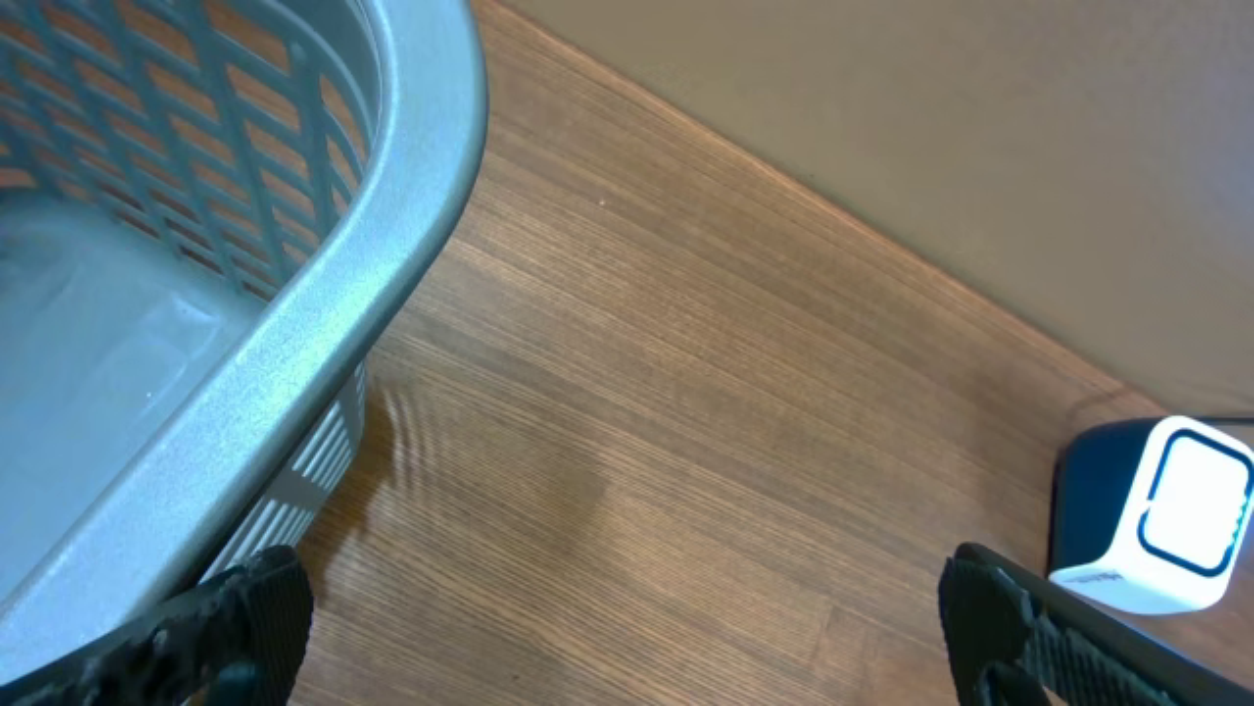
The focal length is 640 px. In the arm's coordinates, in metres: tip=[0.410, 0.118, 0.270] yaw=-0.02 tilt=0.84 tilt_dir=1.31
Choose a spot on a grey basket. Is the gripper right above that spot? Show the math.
Grey basket: pixel (241, 136)
Spot straight below the gripper: (497, 585)
Error right in the image: about -0.110 m
Error up in the image: about 0.145 m
Image right, in the arm's axes = (cos(yaw), sin(yaw)) = (cos(-0.02), sin(-0.02)) = (1.000, -0.020)
Image up, in the arm's axes = (-sin(yaw), cos(yaw)) = (0.020, 1.000)
Move = error right * image right + error up * image up = -0.110 * (1.000, -0.020) + 0.145 * (0.020, 1.000) = (-0.107, 0.147) m
New position = tip + move = (0.410, 0.118) + (-0.107, 0.147) = (0.303, 0.265) m
Length of the move = sqrt((-0.107)^2 + 0.147^2) = 0.182 m
Lined up (within 0.02 m)? 0.182 >= 0.02, so no
